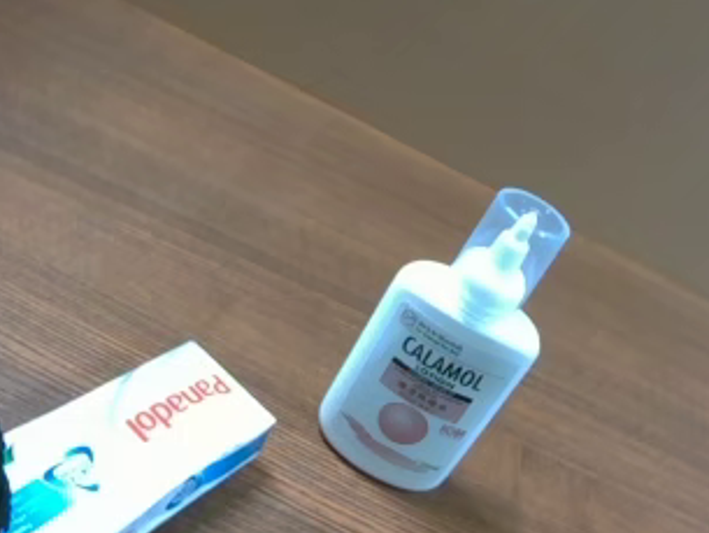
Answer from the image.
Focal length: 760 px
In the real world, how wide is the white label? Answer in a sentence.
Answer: I'd put it at 5.0 cm.
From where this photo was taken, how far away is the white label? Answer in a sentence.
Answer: It's about 29.2 cm away.
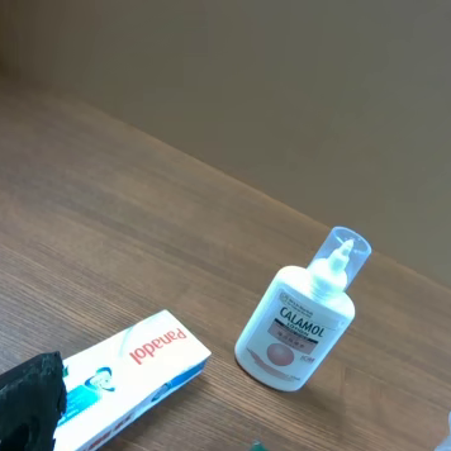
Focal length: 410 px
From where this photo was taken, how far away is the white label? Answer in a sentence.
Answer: It's about 29.1 cm away.
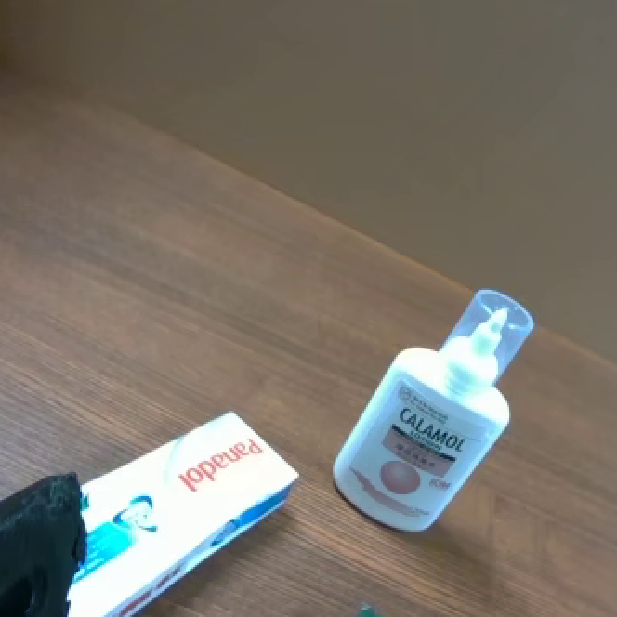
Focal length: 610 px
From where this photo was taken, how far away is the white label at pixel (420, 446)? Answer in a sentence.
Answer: It's about 29.3 cm away.
